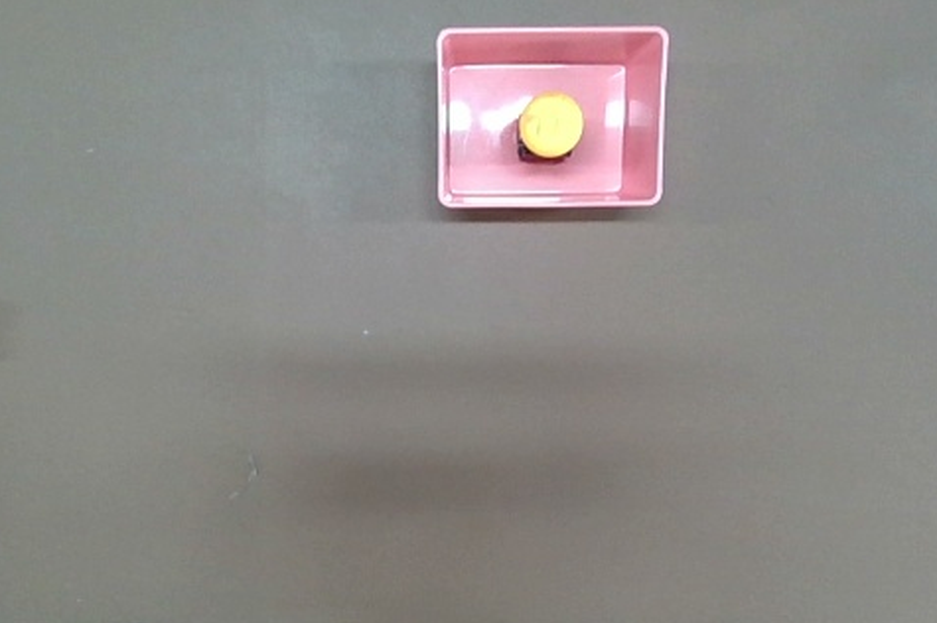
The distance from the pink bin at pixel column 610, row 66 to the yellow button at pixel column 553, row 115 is 9.7 centimeters.
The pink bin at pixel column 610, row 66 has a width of 15.1 centimeters.
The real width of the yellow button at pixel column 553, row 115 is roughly 3.9 centimeters.
